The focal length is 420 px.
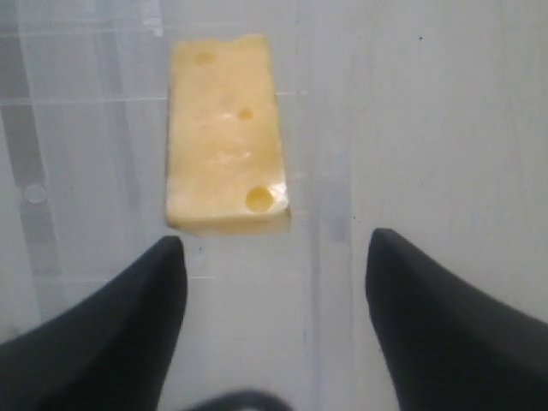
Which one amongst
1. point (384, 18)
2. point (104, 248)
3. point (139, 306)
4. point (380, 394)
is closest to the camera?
point (139, 306)

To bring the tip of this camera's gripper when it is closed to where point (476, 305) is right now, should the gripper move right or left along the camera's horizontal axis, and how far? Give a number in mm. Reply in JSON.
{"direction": "right", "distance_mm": 38}

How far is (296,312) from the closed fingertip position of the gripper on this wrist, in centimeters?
20.7

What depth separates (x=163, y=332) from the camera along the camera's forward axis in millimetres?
110

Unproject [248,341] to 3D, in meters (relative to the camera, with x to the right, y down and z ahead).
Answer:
(-0.018, 0.120, 0.328)

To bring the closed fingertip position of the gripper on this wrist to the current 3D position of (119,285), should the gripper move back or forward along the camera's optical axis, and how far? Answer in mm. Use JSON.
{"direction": "back", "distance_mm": 25}

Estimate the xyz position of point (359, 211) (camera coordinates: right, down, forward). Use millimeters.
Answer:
(61, 17, 296)

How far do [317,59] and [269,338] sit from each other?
0.209 meters

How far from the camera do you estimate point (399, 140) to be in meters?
0.284

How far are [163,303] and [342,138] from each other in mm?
208

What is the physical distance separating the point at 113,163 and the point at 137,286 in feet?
0.527

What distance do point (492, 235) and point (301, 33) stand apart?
18.5 cm

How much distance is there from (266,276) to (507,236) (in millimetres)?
166

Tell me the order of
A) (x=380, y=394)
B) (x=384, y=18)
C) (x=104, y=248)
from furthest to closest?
(x=380, y=394) → (x=384, y=18) → (x=104, y=248)

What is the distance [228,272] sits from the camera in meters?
0.324

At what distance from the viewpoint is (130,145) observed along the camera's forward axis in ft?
0.820

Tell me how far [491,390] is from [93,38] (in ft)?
0.809

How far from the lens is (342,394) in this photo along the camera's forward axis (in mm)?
318

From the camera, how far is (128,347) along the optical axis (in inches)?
3.44

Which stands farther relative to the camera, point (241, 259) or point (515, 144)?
point (241, 259)

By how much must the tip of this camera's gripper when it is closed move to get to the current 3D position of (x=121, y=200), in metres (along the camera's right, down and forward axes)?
(-0.089, -0.024, 0.124)

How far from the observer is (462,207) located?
0.922ft

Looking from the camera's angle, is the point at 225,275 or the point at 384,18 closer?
the point at 384,18

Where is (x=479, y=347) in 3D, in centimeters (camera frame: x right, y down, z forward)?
(3.2, 2.5, 6.6)

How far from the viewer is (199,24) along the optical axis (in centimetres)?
30.2

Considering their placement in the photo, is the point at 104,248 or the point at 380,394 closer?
the point at 104,248

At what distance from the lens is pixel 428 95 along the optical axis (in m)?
0.277
